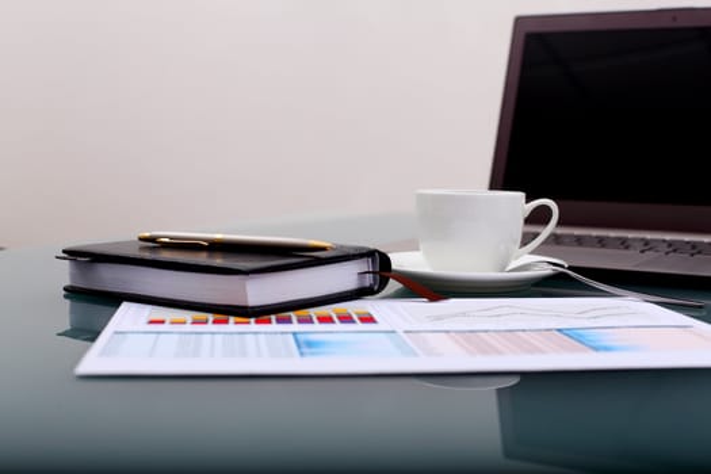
How far off is the pen from whoever took this picture?
89.4 cm.

At what distance from the camera does the white saucer at x=470, y=278 appear?
93.0 cm.

I'd like the distance from the camera to pixel x=614, y=377.
70.9 cm.

What's the depth of the gold pen clip in this frame?
92.7 cm.

